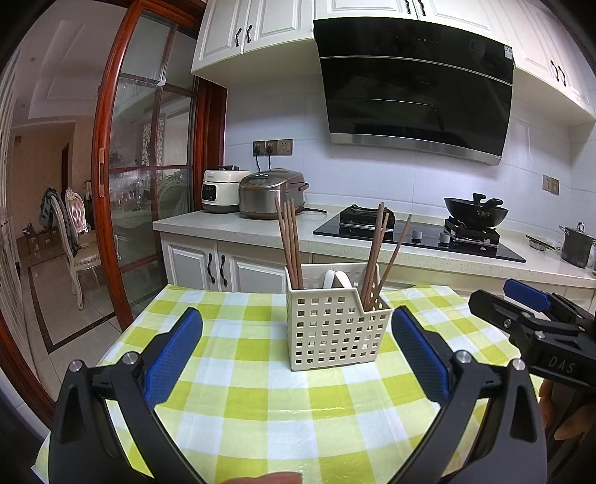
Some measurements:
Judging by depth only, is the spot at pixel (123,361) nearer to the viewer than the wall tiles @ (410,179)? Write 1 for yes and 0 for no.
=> 1
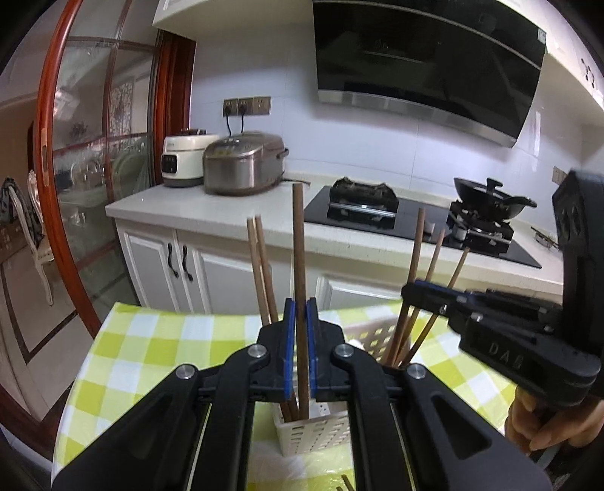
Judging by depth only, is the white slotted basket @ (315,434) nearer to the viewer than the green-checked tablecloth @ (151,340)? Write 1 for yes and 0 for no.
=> 1
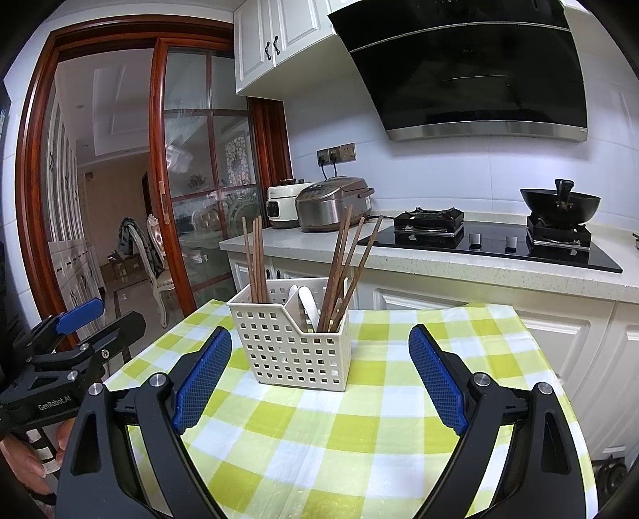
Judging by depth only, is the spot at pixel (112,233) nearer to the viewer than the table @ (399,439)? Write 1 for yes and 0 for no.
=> 0
